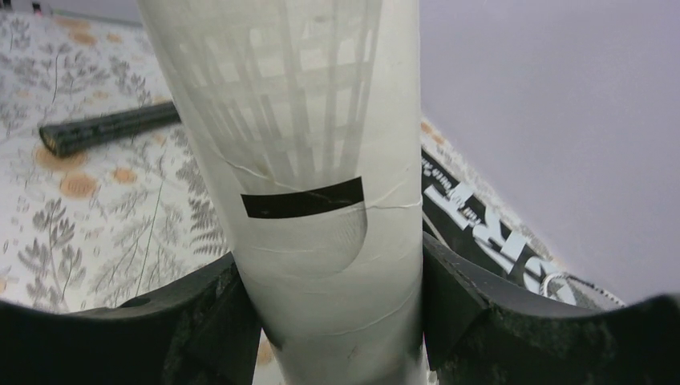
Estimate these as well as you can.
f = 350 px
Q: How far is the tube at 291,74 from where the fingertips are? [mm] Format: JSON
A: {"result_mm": 97}
